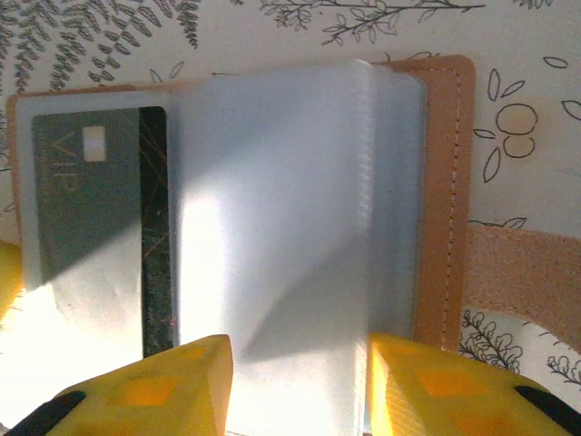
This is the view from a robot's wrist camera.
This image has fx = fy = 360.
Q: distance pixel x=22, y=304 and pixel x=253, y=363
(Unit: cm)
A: Best guess: 11.1 cm.
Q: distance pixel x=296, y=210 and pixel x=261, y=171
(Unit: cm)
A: Best guess: 1.4 cm.
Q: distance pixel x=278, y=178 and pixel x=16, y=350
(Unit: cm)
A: Best guess: 14.3 cm.
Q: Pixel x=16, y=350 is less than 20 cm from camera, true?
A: Yes
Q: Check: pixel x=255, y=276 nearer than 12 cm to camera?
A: Yes
